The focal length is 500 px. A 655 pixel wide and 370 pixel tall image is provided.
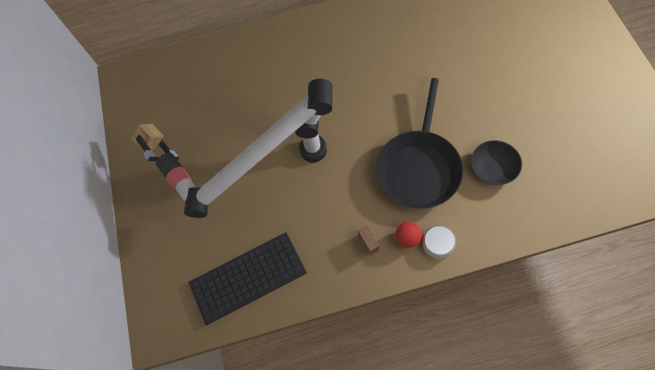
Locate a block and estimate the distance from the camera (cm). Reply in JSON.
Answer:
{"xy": [148, 136], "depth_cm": 138.7}

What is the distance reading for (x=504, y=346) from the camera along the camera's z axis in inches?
82.93

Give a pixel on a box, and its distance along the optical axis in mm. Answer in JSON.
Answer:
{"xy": [369, 240], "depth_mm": 1327}

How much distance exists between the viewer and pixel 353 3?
1.705 meters

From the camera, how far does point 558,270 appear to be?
2.211 metres

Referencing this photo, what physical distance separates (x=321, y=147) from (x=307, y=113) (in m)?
0.252

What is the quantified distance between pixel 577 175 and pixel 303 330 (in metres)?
1.307

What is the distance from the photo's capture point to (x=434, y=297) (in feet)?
7.241

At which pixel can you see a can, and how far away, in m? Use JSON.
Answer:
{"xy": [438, 241], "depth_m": 1.325}

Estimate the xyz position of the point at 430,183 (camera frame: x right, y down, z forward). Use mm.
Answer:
(293, -4, 1424)

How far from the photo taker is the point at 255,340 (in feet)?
7.190

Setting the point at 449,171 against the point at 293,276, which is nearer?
the point at 293,276

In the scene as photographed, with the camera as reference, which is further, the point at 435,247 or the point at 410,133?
the point at 410,133

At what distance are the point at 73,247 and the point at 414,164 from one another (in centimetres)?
92.3

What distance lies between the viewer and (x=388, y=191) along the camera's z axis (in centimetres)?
140.4

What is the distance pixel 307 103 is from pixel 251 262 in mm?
466

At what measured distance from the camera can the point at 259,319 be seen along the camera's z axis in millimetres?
1316

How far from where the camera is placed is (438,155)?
145.7 centimetres

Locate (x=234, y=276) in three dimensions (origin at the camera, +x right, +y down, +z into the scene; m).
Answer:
(-0.252, 0.250, 1.352)

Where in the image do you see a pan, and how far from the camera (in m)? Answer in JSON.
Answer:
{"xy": [420, 164], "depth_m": 1.449}
